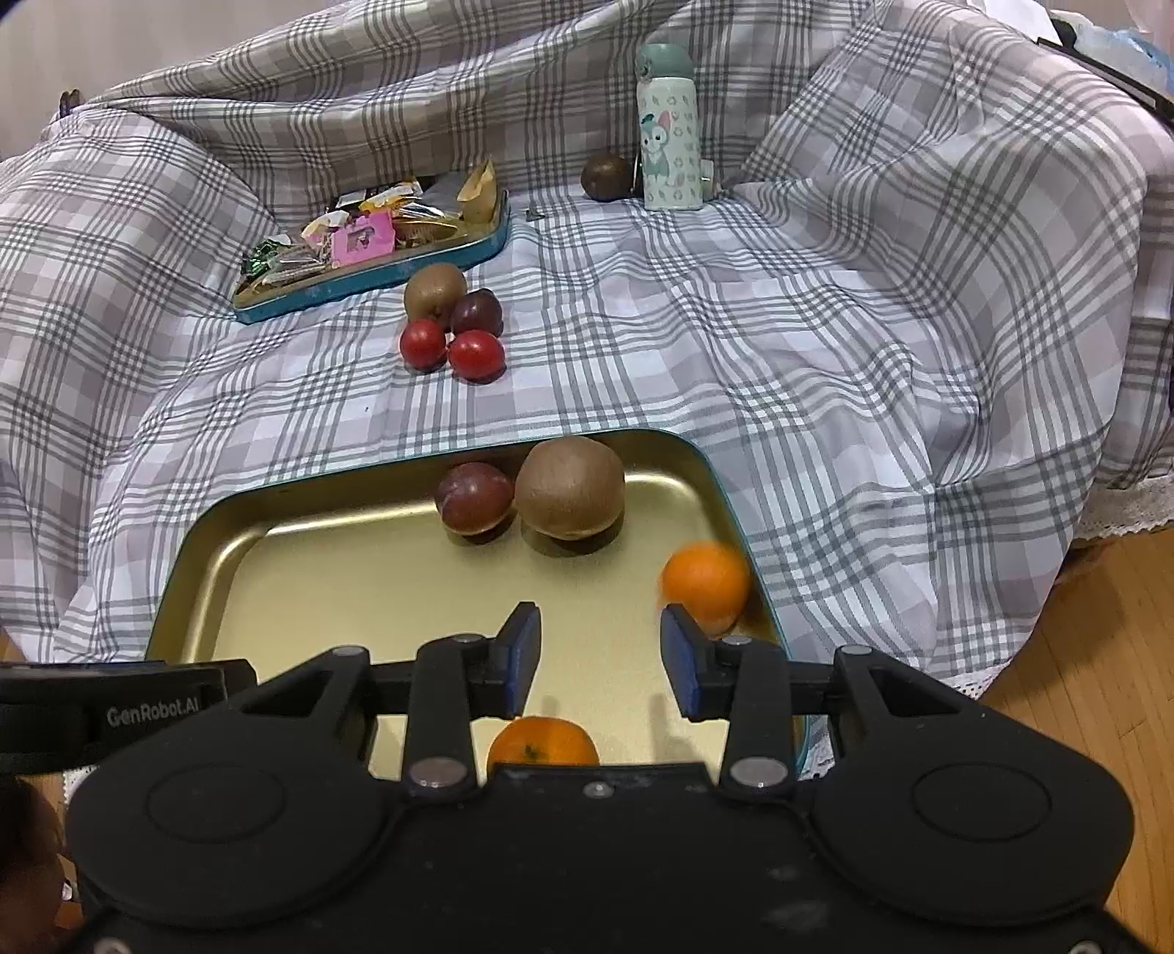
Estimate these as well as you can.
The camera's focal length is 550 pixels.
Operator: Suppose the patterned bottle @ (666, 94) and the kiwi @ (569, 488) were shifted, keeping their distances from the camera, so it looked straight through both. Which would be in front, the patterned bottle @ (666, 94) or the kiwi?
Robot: the kiwi
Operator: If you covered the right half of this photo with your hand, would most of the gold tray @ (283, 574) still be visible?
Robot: yes
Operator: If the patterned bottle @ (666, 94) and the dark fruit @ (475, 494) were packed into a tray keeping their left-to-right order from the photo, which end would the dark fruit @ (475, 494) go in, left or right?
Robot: left
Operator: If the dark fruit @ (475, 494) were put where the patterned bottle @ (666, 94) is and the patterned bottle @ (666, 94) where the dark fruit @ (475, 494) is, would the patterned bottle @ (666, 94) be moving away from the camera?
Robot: no
